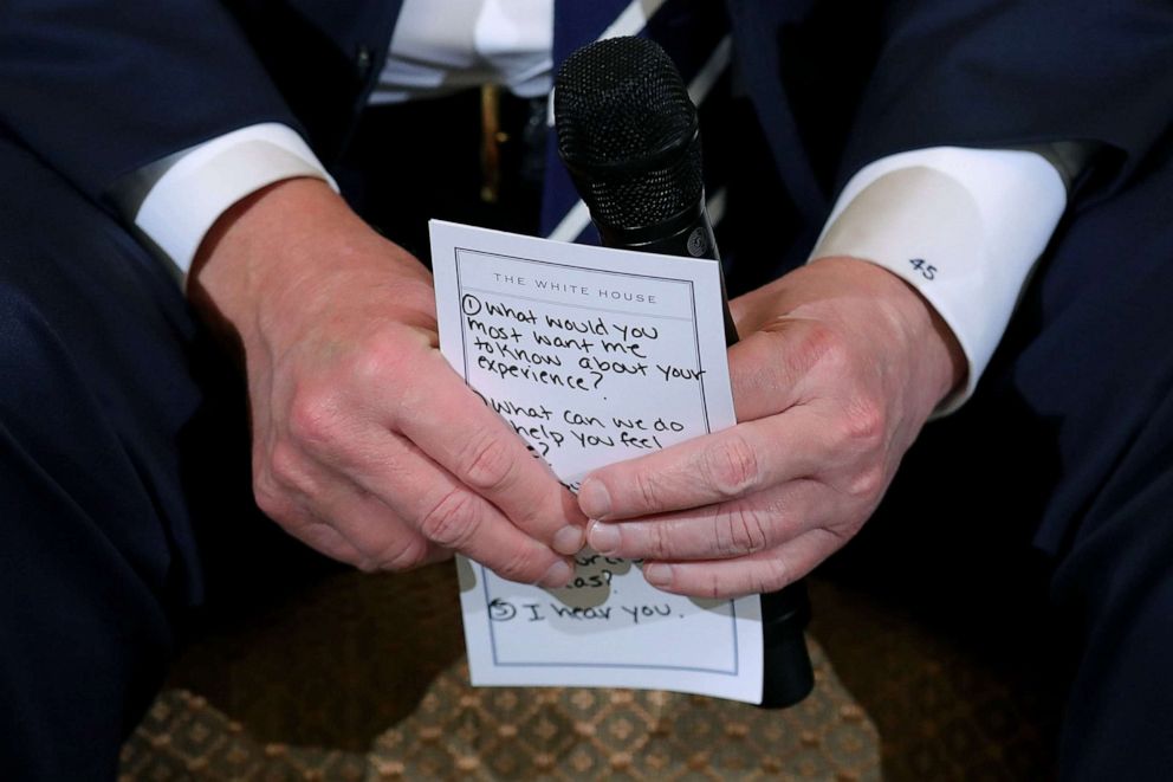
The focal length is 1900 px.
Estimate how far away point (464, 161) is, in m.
0.908
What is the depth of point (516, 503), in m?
0.665
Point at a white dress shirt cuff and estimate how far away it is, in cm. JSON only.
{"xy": [953, 234], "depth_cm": 73.8}
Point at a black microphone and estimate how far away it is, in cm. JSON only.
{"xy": [667, 218], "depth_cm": 59.3}
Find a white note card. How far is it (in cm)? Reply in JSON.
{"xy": [581, 419], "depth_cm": 64.2}
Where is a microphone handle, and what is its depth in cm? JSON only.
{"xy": [794, 595], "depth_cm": 72.2}
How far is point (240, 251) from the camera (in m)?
0.758
